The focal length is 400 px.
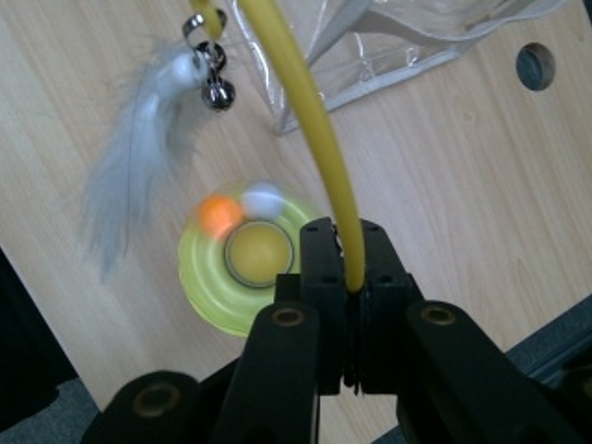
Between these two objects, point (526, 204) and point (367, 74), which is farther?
point (526, 204)

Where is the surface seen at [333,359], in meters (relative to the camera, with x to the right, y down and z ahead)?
(0.008, 0.028, 0.080)

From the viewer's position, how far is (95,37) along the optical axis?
0.321 metres

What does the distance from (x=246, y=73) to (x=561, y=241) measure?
0.369 meters

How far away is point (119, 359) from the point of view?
33.5 centimetres

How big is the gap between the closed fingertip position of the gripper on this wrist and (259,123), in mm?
260

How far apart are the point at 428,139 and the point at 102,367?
353 mm

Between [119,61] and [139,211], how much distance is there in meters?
0.121

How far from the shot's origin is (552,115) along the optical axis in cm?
41.7

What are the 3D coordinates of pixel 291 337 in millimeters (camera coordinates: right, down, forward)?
(-1, 19, 66)

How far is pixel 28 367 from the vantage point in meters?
0.407

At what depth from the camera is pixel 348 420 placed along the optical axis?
37.7 cm

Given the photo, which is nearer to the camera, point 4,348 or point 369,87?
point 369,87

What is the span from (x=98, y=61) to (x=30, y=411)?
1.239 ft

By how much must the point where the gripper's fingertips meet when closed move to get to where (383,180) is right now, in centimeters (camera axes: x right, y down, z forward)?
(7.1, -4.6, 26.6)

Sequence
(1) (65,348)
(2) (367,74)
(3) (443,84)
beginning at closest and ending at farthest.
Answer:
(1) (65,348), (2) (367,74), (3) (443,84)

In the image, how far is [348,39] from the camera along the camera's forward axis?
36.4cm

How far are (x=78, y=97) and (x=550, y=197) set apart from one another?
0.460 meters

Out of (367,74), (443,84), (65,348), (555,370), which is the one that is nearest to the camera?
(65,348)

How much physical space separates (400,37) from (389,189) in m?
0.140

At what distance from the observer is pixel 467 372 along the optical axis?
5.6 centimetres

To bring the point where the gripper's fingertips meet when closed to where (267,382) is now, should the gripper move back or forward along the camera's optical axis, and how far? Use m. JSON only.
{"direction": "back", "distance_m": 0.056}

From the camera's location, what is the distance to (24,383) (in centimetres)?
41.3

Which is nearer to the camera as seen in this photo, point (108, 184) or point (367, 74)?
point (108, 184)

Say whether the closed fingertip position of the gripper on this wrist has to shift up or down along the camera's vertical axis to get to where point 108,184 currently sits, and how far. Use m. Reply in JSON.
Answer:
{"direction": "up", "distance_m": 0.037}

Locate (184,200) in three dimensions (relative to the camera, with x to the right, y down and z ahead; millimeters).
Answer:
(-94, -18, 341)

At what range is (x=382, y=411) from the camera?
0.383 meters
